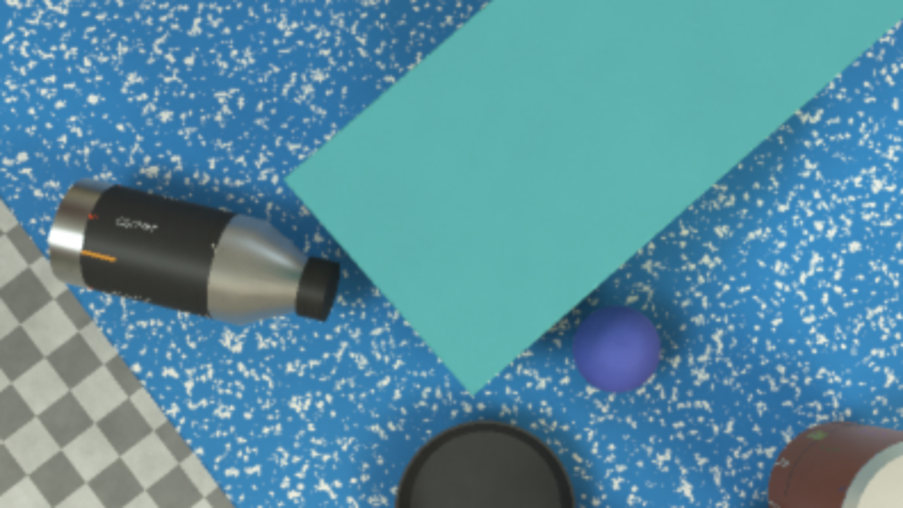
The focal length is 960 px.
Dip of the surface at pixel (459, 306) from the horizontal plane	0°
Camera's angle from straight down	7°
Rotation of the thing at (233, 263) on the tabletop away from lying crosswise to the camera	14°
